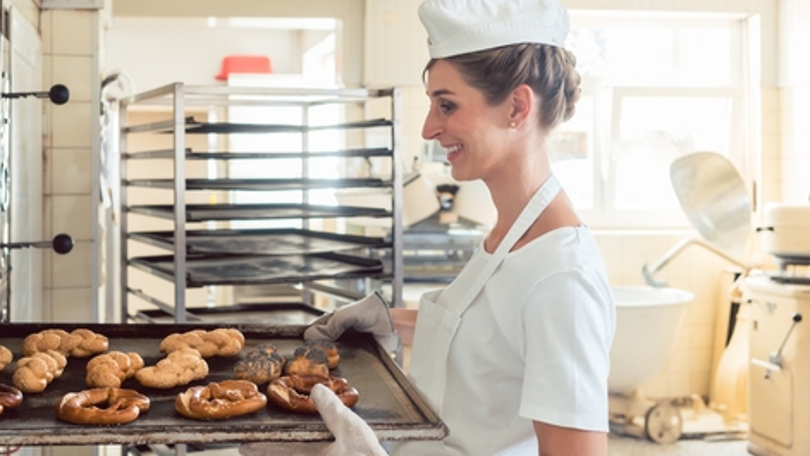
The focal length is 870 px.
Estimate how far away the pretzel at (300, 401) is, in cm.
140.5
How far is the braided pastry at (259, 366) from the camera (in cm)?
156.1
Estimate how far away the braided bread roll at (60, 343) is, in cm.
166.8
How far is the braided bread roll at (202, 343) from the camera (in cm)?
174.7
